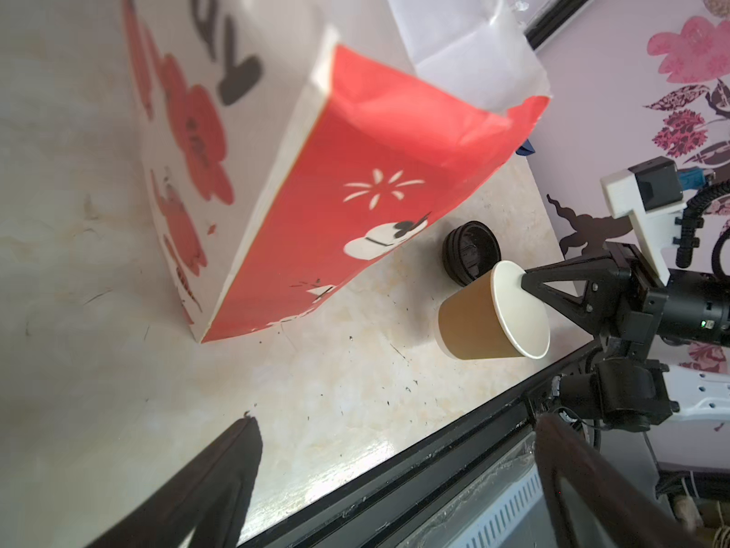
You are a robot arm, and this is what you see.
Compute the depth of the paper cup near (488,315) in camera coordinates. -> 26.8 cm
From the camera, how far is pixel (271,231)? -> 10.4 cm
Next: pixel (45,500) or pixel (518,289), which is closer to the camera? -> pixel (45,500)
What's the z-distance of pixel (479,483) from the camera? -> 35.7 cm
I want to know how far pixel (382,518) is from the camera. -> 29.3 cm
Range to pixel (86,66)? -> 28.5 cm
